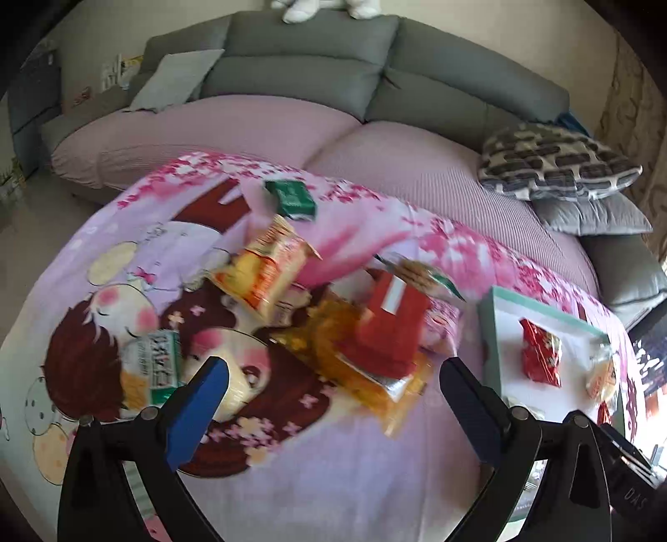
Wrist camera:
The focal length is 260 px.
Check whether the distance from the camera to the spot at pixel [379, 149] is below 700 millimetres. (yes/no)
yes
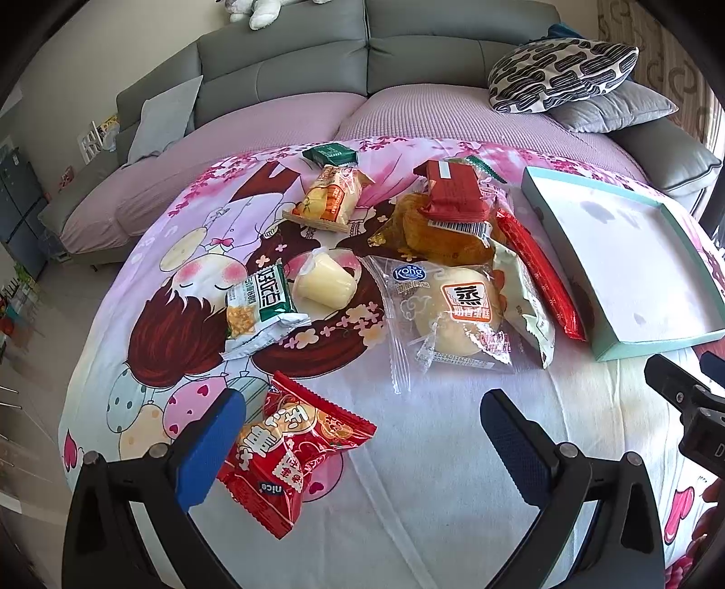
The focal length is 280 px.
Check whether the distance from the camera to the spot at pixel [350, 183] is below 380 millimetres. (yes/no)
yes
